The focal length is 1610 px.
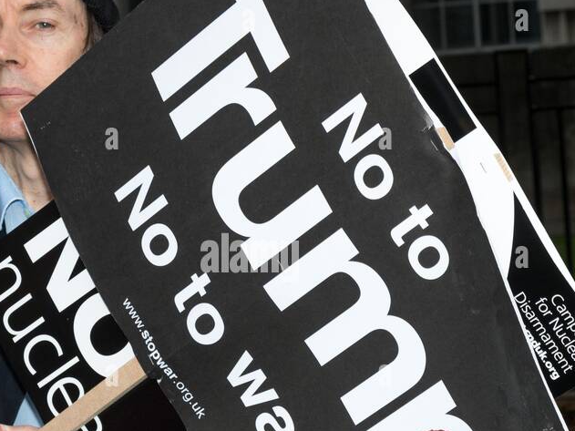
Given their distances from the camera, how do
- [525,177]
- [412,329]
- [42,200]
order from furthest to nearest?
[525,177] > [42,200] > [412,329]

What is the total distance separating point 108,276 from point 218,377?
207 mm

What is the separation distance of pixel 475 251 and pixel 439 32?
17304 millimetres

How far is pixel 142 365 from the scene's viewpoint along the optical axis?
7.07 ft

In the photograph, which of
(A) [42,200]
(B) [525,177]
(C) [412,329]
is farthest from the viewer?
(B) [525,177]

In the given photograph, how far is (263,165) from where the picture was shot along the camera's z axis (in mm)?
2165

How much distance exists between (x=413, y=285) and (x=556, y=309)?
22cm

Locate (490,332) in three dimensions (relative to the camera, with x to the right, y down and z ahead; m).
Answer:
(0.26, 0.15, 2.09)

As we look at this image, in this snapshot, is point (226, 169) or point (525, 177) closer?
point (226, 169)

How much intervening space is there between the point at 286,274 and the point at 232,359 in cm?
13

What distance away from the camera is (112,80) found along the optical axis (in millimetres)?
2209

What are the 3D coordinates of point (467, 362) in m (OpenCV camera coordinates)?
(0.23, 0.19, 2.08)

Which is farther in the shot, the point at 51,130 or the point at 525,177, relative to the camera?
the point at 525,177

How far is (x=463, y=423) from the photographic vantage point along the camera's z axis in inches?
81.7

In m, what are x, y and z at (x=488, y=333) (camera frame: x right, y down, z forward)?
(0.26, 0.15, 2.09)

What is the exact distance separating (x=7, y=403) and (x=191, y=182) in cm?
47

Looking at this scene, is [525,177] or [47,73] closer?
[47,73]

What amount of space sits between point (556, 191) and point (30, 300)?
1547 centimetres

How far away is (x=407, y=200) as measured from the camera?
2122 millimetres

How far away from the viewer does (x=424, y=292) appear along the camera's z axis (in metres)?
2.10

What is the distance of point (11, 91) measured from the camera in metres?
2.43

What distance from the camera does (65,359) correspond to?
225cm

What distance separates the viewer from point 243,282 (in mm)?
2146
